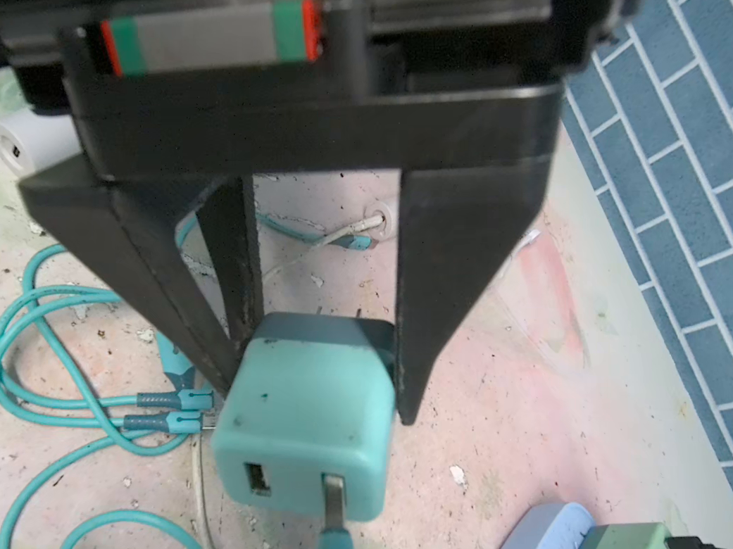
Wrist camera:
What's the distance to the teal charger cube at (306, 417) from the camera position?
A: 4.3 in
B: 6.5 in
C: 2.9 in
A
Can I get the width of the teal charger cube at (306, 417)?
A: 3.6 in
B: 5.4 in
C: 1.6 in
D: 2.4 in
C
